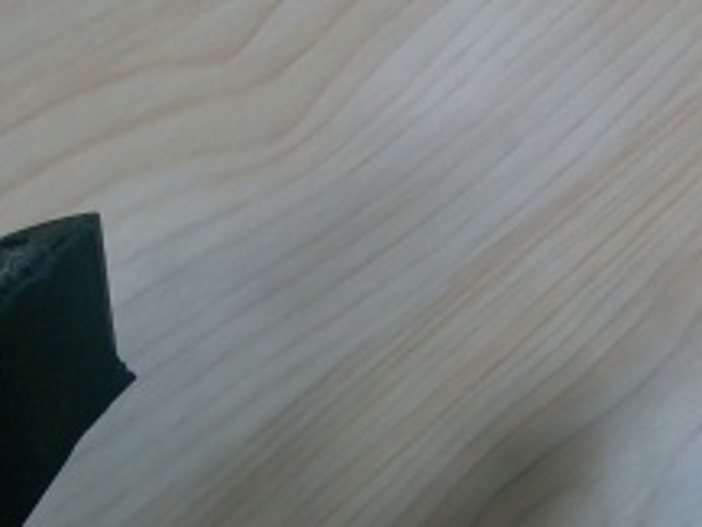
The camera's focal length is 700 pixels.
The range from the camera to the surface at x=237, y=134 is 6 in.
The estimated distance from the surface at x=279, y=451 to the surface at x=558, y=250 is 3 in.
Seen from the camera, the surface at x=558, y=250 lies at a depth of 6 in.
